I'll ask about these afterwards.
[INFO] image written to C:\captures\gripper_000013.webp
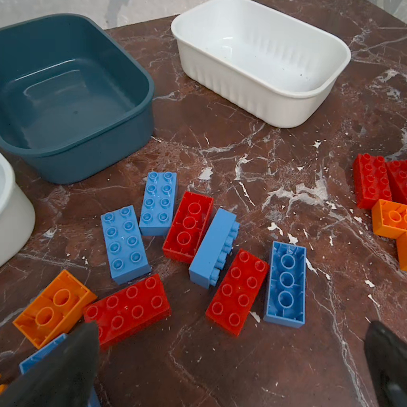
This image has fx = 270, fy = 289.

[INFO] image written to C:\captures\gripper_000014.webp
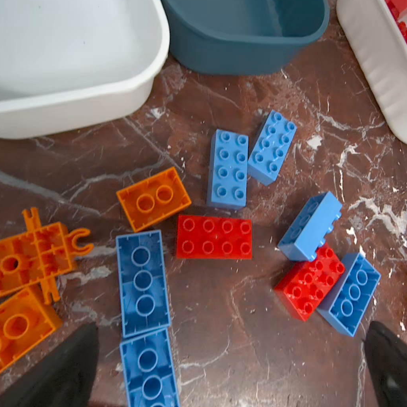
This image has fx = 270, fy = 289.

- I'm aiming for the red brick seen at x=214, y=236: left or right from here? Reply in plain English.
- Looks like left.
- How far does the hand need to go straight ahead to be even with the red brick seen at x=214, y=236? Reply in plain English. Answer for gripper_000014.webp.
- 11.7 cm forward.
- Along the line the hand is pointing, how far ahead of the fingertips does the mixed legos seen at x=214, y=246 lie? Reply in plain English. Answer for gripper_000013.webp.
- About 13.1 cm, forward only.
